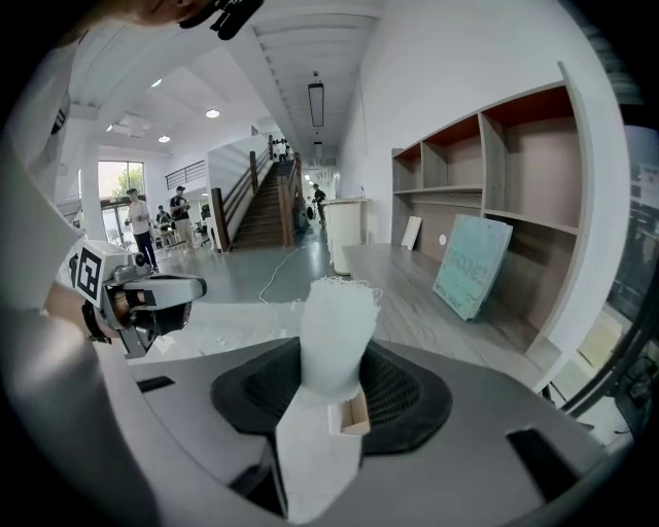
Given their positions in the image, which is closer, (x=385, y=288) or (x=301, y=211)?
(x=385, y=288)

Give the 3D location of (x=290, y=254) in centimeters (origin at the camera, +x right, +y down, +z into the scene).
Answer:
(-64.1, -11.0, 233.8)

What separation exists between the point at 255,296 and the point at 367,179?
5.818 feet

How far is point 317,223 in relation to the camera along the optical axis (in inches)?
198.06

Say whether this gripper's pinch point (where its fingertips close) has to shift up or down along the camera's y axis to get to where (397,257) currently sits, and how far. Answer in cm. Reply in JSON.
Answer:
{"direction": "up", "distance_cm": 7.4}

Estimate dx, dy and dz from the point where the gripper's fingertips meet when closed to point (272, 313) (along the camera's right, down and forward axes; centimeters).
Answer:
(-48.2, 36.6, 107.5)

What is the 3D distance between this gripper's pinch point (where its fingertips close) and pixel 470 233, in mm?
445

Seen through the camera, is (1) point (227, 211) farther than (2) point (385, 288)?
Yes

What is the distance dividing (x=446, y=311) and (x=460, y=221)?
10.01 inches

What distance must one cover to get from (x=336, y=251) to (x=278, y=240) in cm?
173.9

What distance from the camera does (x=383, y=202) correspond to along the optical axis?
53.13 inches

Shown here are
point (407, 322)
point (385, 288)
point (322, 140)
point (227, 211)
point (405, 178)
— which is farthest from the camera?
point (322, 140)

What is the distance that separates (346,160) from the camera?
286.0cm

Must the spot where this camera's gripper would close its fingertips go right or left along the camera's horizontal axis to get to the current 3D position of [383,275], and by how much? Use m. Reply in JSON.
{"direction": "right", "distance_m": 0.211}

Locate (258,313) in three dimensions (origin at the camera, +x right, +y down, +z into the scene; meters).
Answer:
(-0.606, 0.424, 1.176)

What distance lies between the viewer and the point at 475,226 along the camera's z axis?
309 mm

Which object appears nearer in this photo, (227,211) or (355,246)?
(355,246)

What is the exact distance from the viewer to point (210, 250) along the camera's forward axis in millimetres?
2987

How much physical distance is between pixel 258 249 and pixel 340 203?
1.993 meters

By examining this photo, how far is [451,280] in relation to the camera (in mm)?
382

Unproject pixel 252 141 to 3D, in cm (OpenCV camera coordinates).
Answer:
(-238.9, -360.9, 366.4)

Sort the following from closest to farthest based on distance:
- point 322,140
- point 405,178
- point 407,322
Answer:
point 407,322, point 405,178, point 322,140

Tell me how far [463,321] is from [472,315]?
0.088ft

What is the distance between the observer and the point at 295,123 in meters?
2.511

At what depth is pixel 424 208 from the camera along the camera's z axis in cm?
75.5

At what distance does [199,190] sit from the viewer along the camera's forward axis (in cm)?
484.1

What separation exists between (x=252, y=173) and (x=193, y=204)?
3547 millimetres
